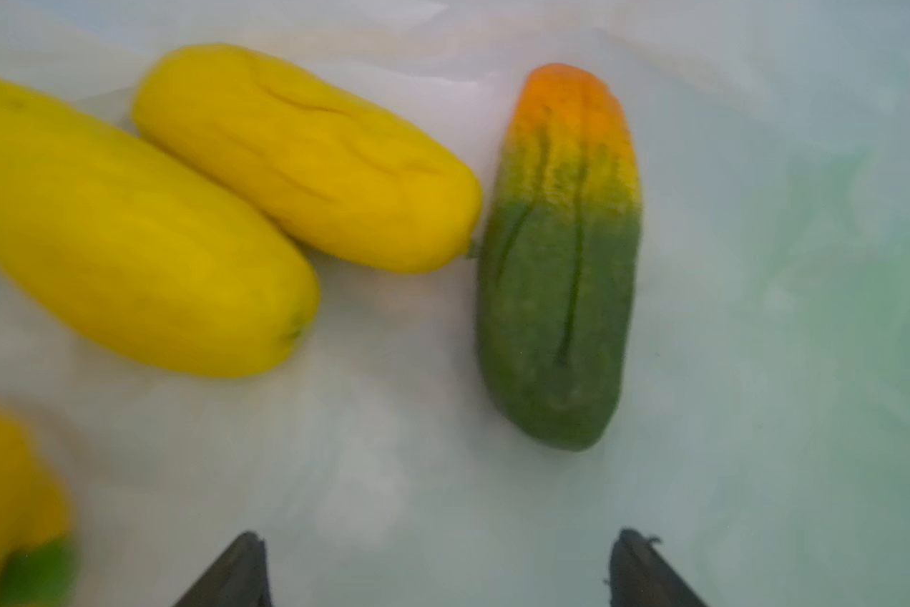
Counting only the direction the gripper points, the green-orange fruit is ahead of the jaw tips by 8 cm.
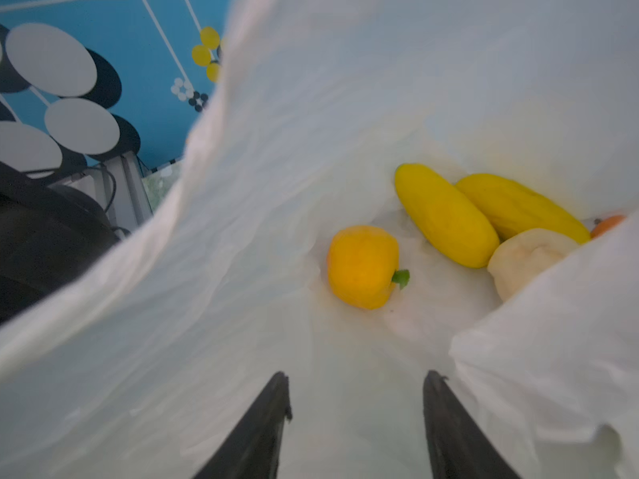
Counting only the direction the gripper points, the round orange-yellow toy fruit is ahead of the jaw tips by 11 cm.
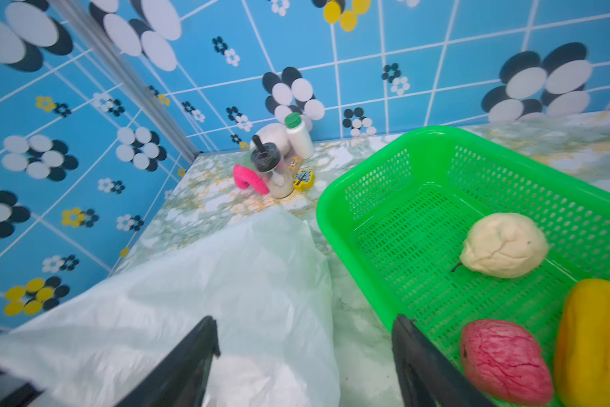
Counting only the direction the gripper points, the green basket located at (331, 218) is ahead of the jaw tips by 26 cm.
